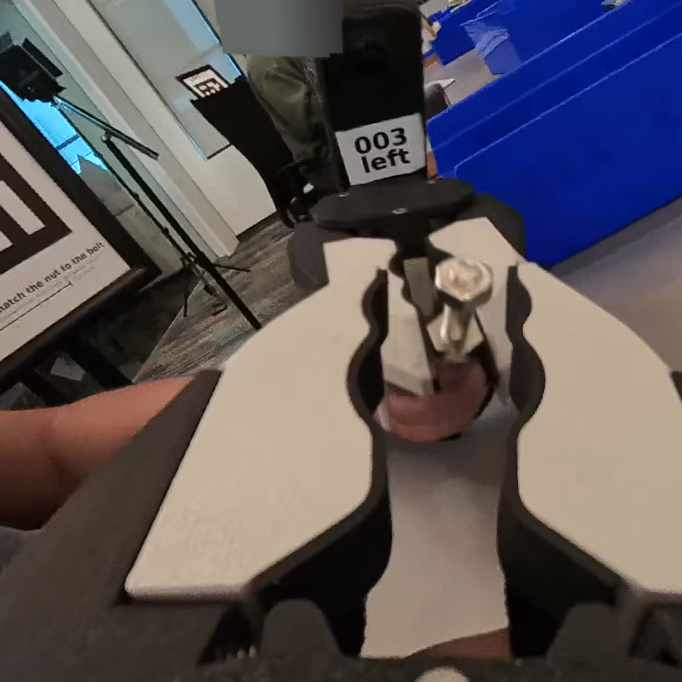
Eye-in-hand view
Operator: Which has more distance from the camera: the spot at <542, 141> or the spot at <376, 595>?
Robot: The spot at <542, 141>
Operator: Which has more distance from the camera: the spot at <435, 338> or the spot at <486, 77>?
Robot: The spot at <486, 77>
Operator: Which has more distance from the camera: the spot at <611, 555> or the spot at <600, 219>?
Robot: The spot at <600, 219>
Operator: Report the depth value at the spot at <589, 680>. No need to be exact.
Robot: Around 0.05 m
